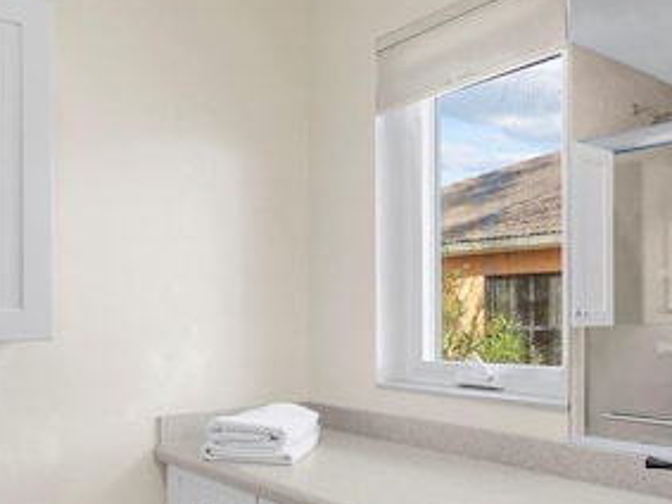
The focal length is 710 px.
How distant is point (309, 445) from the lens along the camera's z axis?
1.83 m

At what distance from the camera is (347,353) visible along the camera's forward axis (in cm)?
220

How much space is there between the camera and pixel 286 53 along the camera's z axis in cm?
236

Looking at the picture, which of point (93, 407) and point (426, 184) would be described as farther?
point (426, 184)

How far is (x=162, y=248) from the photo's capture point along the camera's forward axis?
79.0 inches

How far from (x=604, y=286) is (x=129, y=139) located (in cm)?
128

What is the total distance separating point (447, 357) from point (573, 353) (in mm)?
501

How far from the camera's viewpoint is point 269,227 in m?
2.27

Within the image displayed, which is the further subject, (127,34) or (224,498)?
(127,34)

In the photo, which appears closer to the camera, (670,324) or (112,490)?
(670,324)

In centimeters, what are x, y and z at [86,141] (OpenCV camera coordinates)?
(-66, -29, 188)

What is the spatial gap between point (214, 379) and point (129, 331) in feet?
1.02

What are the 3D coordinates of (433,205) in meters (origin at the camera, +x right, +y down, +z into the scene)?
(0.29, -0.13, 2.16)

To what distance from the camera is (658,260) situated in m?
1.49

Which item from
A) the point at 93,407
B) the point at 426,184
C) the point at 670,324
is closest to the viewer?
the point at 670,324

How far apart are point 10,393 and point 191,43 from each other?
111 cm

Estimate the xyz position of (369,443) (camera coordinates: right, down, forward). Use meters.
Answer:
(0.09, 0.55, 1.99)

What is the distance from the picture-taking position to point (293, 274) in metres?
2.32

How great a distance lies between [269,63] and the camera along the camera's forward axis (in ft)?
7.60

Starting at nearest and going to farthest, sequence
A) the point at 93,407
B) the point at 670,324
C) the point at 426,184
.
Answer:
the point at 670,324 → the point at 93,407 → the point at 426,184

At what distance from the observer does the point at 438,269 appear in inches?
84.5

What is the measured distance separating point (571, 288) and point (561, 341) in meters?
0.16

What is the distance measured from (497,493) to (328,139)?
129 cm
